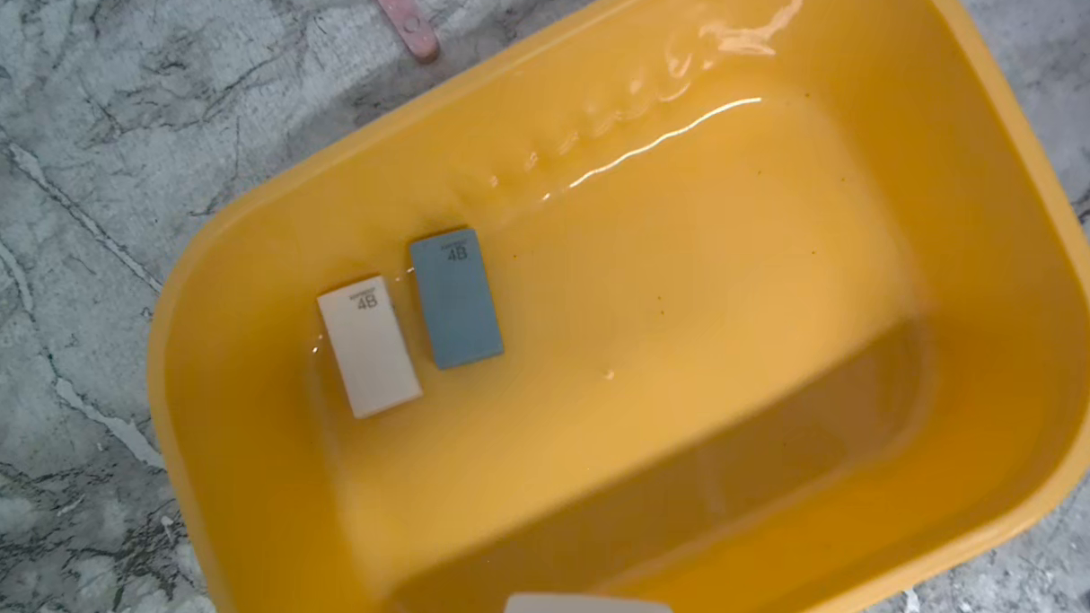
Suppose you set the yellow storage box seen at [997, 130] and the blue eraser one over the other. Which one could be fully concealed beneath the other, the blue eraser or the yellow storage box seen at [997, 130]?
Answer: the blue eraser
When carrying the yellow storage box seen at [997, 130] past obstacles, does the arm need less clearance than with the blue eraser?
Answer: no
